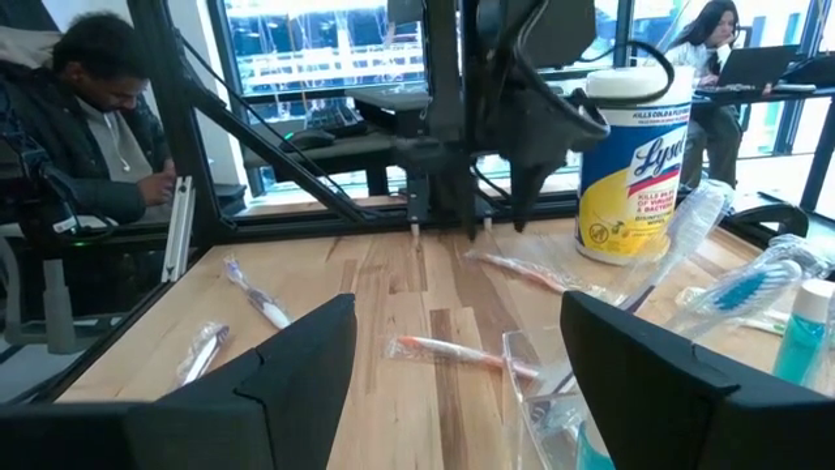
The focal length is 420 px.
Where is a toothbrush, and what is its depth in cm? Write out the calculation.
Location: (744, 294)
Opposite edges: (725, 280), (742, 317)
Apparent size = √((742 − 725)² + (317 − 280)²) = 41 px
Real size ≈ 1.6 cm
Distance = focal length × real size ÷ apparent size = 420 × 1.6 ÷ 41 = 16.4 cm
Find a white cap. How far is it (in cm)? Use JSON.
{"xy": [801, 311], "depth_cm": 27.3}
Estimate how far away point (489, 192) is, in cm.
69.8
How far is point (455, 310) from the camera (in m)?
0.434
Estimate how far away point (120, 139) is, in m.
1.204
